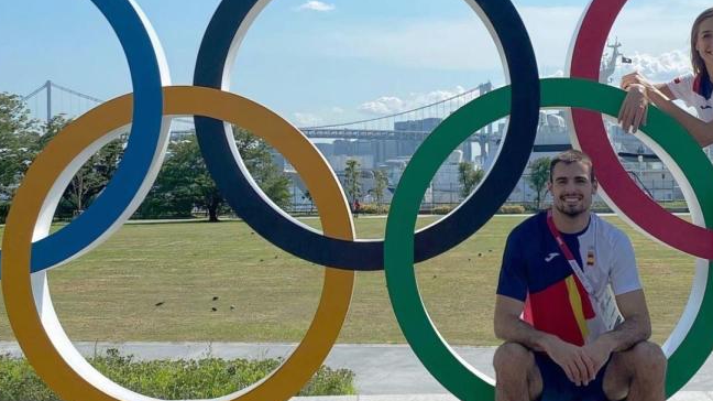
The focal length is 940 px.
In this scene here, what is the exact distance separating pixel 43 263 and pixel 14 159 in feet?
171

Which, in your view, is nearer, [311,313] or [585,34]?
[585,34]

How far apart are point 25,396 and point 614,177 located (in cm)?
527

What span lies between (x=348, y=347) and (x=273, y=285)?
29.0 feet

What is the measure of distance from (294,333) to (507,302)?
867 cm

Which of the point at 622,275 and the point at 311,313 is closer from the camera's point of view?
the point at 622,275

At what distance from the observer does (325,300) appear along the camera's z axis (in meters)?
5.39

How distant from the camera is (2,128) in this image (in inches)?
2141

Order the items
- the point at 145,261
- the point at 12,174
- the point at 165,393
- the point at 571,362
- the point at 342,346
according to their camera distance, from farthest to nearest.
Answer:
the point at 12,174 > the point at 145,261 > the point at 342,346 > the point at 165,393 > the point at 571,362

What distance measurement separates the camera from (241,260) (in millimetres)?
27075

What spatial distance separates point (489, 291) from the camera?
18.1 meters

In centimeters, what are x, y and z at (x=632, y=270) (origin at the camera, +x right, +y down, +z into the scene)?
(146, 37, 496)

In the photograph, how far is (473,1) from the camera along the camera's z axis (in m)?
5.43

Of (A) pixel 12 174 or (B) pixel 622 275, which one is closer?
(B) pixel 622 275

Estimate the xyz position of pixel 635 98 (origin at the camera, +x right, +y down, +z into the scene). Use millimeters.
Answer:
(1548, -565, 5215)

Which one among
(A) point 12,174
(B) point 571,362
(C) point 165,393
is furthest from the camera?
(A) point 12,174

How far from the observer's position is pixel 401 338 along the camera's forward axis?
41.2 feet

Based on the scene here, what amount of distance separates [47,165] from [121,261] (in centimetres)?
2220

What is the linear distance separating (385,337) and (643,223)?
7632mm

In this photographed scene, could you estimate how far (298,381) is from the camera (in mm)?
5293

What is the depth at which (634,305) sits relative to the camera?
4.91m

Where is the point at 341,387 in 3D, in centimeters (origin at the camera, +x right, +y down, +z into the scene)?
(-13, 161, 815)

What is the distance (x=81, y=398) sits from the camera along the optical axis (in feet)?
17.7
